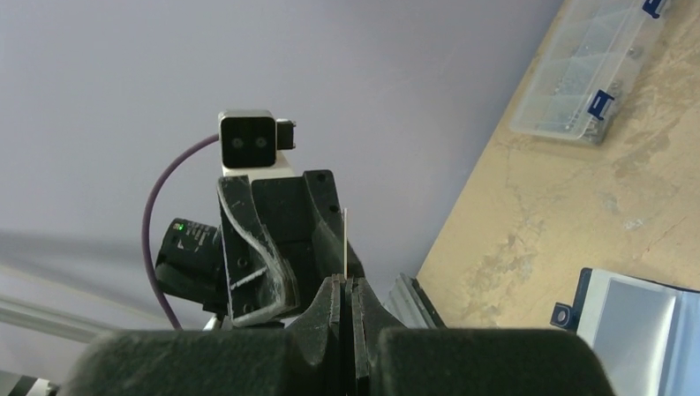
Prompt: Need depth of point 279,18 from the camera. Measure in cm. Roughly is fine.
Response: 60 centimetres

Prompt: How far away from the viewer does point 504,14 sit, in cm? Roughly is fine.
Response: 64 centimetres

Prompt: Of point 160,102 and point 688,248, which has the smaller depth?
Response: Point 688,248

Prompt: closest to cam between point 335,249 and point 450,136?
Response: Point 335,249

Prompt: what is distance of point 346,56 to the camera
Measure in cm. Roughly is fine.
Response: 63 centimetres

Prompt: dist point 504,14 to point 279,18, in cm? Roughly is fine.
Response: 37 centimetres

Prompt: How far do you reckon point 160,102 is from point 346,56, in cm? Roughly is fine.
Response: 31 centimetres

